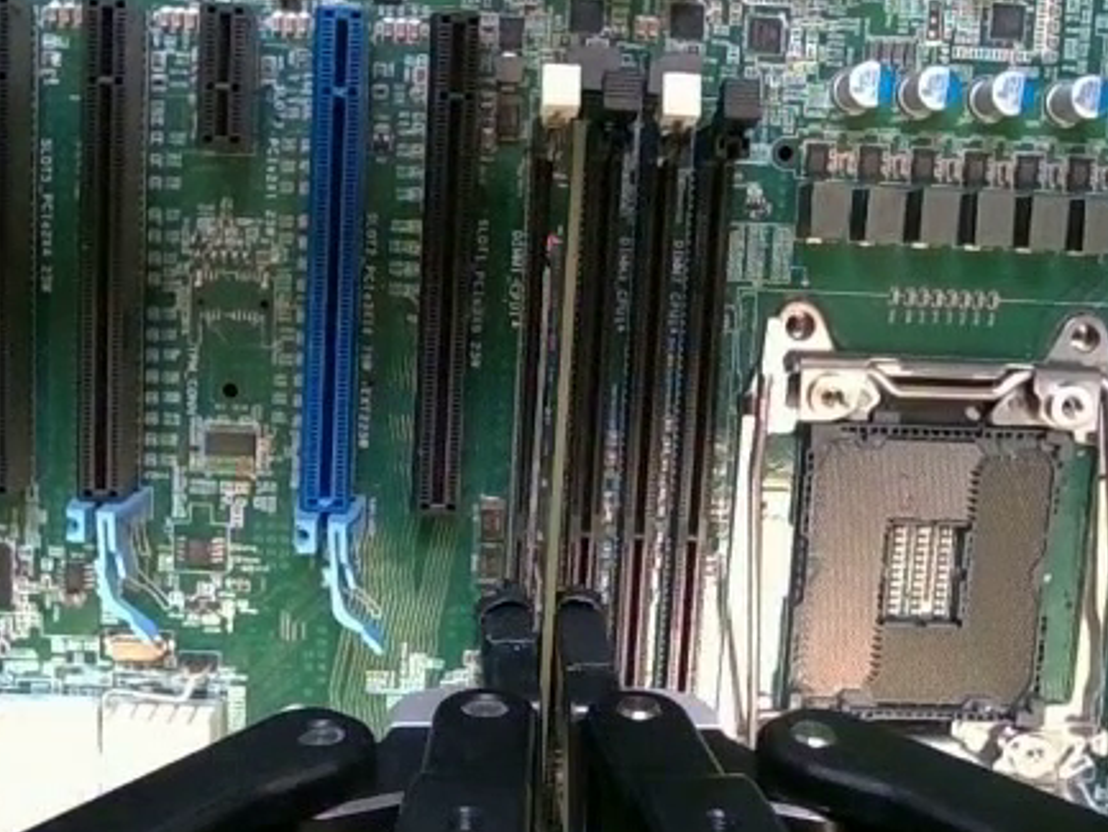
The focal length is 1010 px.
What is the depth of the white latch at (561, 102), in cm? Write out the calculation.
Physical size ≈ 1.1 cm
Edges: (561, 62), (561, 126)
Apparent size = 126 − 62 = 64 px
Depth = focal length × physical size / apparent size = 1010 × 1.1 / 64 = 17.4 cm
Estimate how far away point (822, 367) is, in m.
0.190
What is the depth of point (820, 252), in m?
0.191
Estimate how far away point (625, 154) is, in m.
0.184
